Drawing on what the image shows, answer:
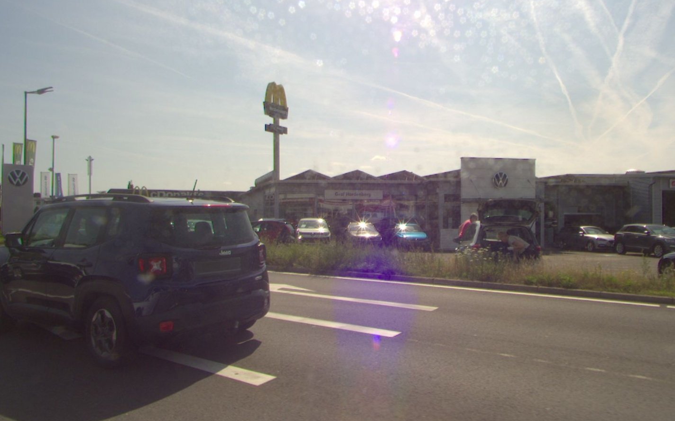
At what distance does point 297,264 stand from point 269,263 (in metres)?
6.11

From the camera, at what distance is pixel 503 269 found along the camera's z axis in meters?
8.71

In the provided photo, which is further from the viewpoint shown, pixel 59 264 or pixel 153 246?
pixel 59 264

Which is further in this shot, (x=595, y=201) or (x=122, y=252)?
(x=595, y=201)

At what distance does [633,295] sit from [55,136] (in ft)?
143

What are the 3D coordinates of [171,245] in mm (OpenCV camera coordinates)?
(-1504, 309, 4407)

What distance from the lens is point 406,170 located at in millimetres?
28830

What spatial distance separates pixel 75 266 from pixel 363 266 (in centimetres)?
632

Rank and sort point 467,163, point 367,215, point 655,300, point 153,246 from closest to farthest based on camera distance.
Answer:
point 153,246, point 655,300, point 467,163, point 367,215

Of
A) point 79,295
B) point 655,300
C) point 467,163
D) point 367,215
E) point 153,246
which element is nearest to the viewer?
point 153,246

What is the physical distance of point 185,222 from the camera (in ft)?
15.2

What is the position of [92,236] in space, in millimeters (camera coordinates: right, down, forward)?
(-2709, 280, 5468)

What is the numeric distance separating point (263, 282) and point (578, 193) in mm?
29932

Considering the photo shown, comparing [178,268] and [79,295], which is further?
[79,295]

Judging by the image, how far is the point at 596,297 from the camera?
7.27 metres

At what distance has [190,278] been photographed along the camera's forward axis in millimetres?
4434

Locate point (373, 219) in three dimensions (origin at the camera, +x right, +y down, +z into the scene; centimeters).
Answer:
(293, 66, 3743)

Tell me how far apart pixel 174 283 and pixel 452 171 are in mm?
26072

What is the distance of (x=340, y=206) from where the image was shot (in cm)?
2880

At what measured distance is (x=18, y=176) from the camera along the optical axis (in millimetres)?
26888

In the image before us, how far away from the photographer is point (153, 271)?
4.35 meters

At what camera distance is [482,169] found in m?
25.5

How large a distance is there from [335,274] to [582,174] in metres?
30.3
